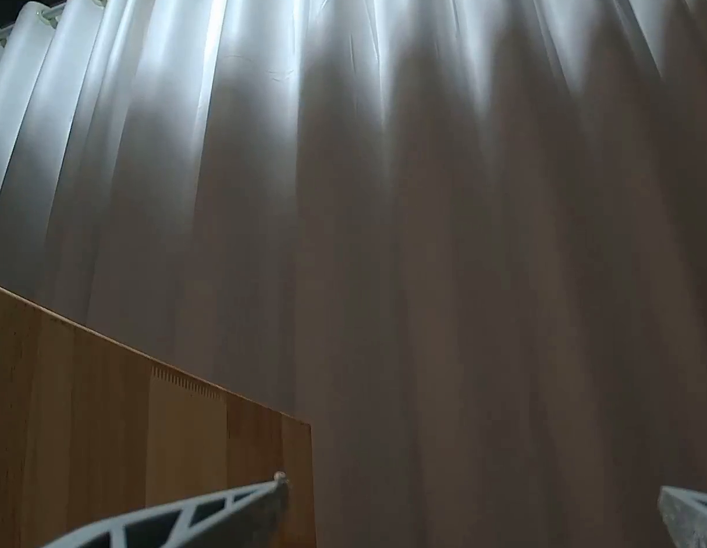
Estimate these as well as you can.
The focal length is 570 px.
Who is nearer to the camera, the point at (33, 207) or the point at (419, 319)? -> That would be the point at (419, 319).
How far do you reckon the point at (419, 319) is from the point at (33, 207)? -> It comes to 1.02m.
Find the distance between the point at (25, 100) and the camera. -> About 1.73m from the camera.
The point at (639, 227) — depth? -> Approximately 0.99m.
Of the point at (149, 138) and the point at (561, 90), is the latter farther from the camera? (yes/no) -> no
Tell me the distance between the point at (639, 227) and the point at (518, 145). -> Looks like 0.31m.
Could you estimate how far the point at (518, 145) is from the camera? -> It's 1.15m away.
